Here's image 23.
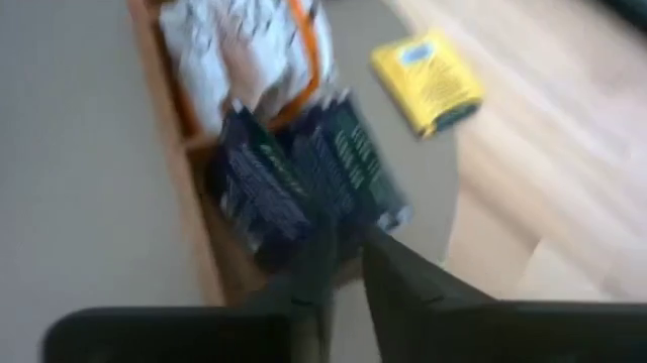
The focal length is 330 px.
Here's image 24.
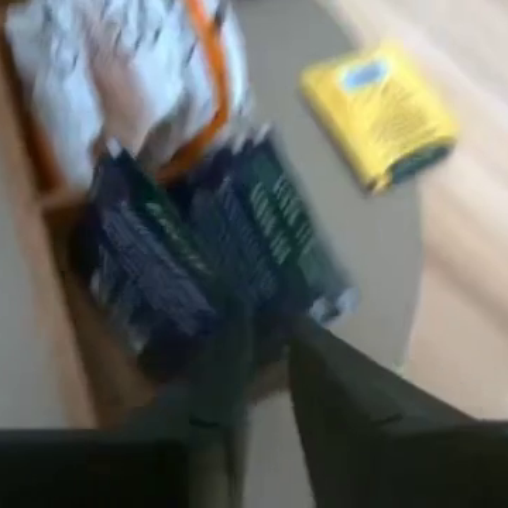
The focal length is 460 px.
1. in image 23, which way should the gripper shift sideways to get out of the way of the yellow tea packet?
Left
